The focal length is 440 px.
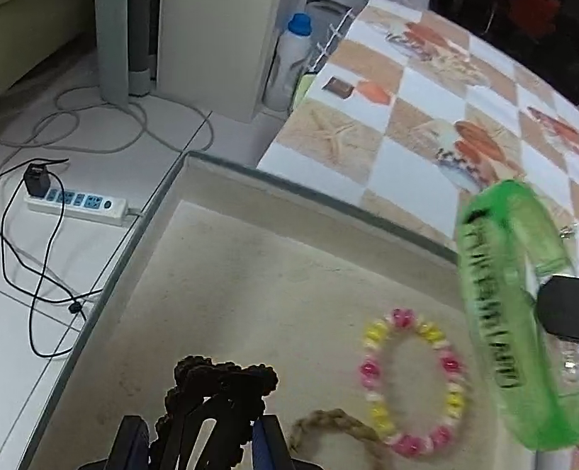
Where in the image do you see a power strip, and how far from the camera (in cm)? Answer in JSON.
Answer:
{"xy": [79, 204], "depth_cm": 83.9}

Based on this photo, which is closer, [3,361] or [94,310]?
[94,310]

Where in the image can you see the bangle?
(490, 300)

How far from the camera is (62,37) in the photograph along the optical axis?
90.7 centimetres

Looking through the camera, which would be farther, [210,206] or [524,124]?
[524,124]

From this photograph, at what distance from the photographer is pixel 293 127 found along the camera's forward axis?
29.2 centimetres

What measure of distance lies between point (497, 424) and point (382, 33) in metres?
0.38

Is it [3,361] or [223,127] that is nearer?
[3,361]

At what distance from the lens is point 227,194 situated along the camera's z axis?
22.3cm

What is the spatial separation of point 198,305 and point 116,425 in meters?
0.07

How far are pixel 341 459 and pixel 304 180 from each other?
0.16m

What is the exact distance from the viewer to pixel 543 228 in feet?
0.42

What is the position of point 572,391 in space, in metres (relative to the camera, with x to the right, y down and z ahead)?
(0.096, 0.044, 0.116)

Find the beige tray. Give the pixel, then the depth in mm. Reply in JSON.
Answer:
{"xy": [196, 215], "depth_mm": 227}

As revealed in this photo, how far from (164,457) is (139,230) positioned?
9.9 centimetres

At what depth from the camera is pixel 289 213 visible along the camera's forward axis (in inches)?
8.82

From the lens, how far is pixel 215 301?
0.658 feet

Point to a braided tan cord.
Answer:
[327,424]

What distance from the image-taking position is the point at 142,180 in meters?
0.94

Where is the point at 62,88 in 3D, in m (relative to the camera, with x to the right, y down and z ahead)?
(-0.601, -0.439, 1.059)

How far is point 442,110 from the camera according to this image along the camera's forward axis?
0.37 metres
